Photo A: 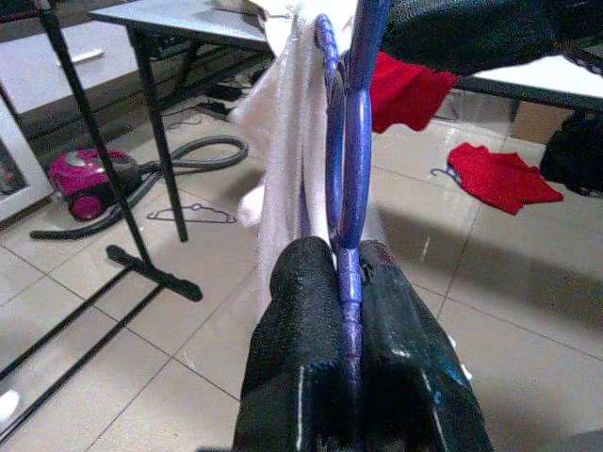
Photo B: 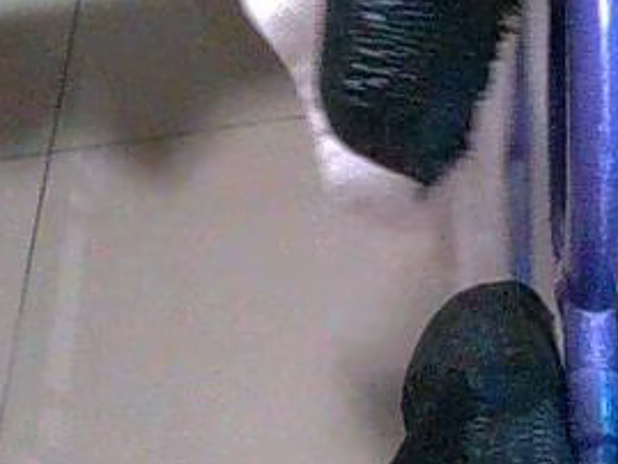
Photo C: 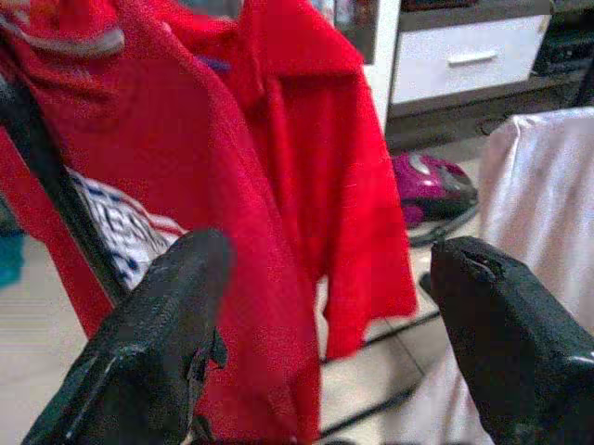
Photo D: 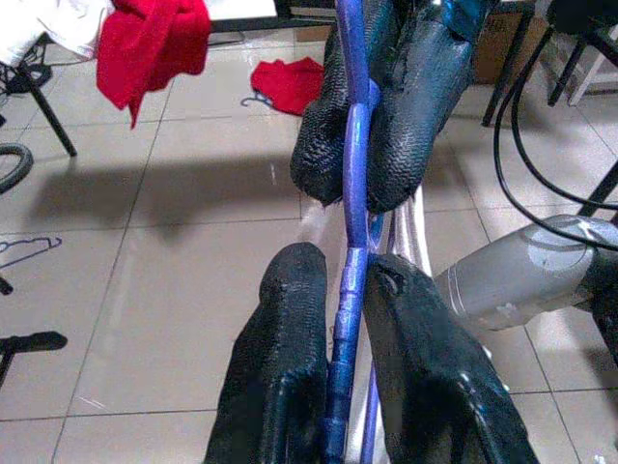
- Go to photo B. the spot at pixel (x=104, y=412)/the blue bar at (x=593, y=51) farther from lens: The spot at pixel (x=104, y=412)
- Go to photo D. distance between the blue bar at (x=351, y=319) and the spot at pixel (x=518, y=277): 0.359 m
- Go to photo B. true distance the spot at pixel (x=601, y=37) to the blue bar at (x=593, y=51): 0.001 m
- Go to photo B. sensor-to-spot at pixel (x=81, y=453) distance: 1.035 m
